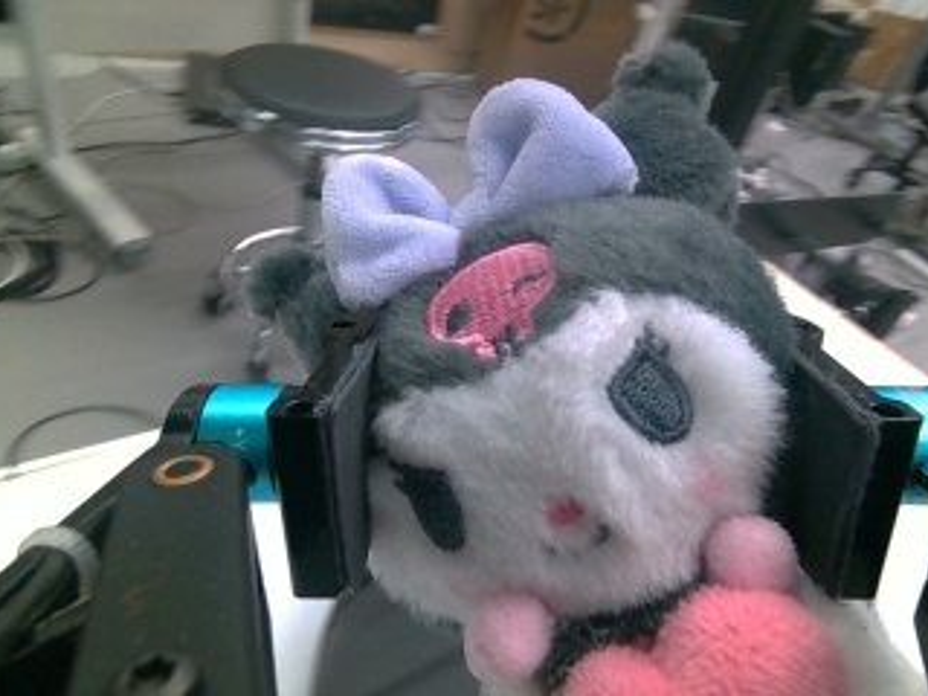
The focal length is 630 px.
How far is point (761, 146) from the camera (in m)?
3.06
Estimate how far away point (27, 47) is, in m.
1.24
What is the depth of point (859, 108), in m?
3.81
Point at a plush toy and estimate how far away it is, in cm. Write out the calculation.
Position in the image: (587, 326)
Opposite edges: (370, 491), (790, 349)
Apparent size = √((790 − 370)² + (491 − 349)²) = 443 px
Physical size ≈ 6.2 cm
Distance from the camera = focal length × physical size ÷ apparent size = 630 × 6.2 ÷ 443 = 8.8 cm
